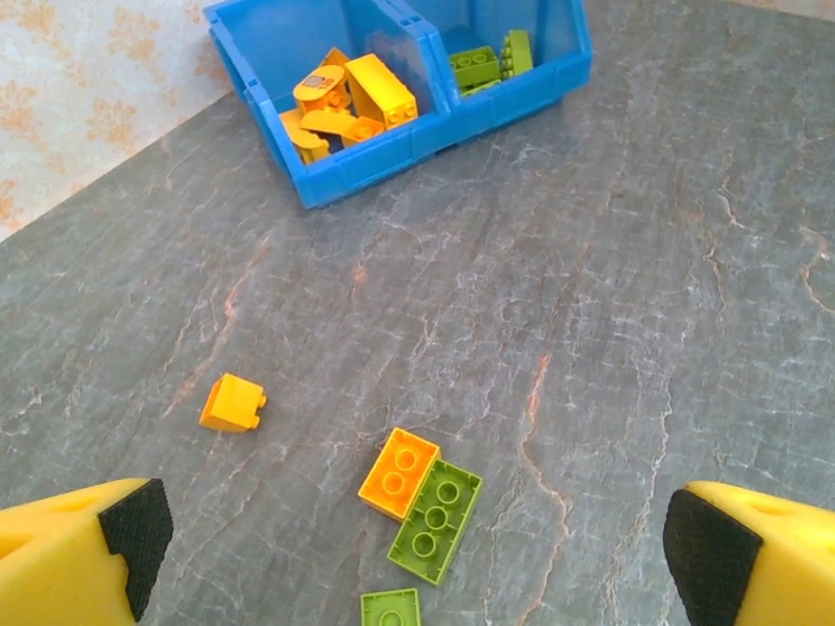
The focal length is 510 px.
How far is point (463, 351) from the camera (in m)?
0.379
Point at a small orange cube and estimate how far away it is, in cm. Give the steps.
Location: (232, 403)
Opposite edges: (207, 396), (258, 415)
Apparent size = sqrt((258 - 207)^2 + (415 - 396)^2) = 54 px
Actual size ≈ 3.8 cm
Depth = focal length * actual size / apparent size = 510 * 3.8 / 54 = 35.9 cm
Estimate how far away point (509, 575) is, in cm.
29.2
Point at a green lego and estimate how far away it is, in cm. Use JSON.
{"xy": [435, 519], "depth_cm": 30.0}
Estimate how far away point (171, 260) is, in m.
0.475
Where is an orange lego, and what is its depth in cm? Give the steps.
Location: (399, 472)
Opposite edges: (379, 509), (418, 437)
Apparent size = sqrt((418 - 379)^2 + (509 - 437)^2) = 82 px
Actual size ≈ 4.9 cm
Depth = focal length * actual size / apparent size = 510 * 4.9 / 82 = 30.5 cm
